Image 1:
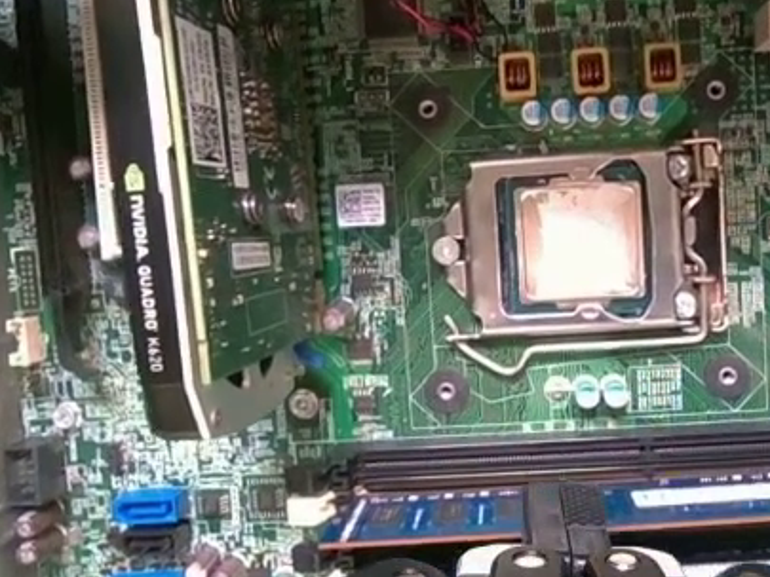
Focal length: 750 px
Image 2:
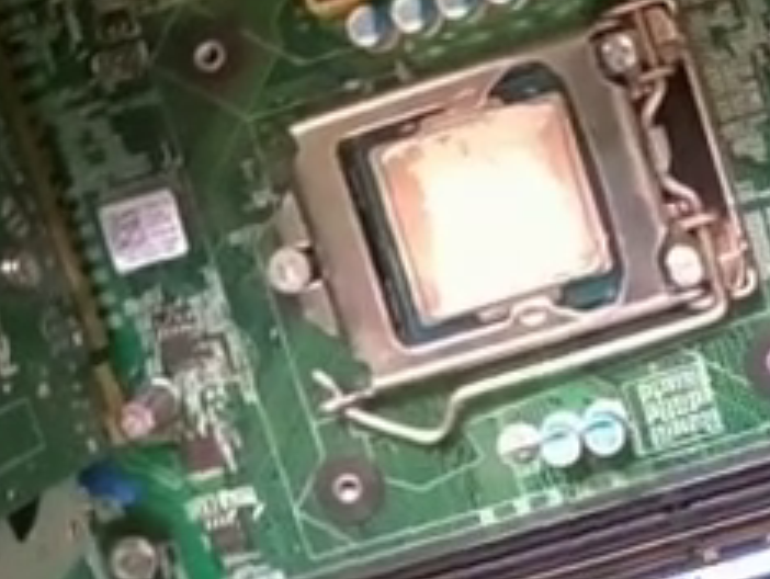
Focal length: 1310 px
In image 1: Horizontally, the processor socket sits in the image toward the right.
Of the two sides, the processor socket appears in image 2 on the right.
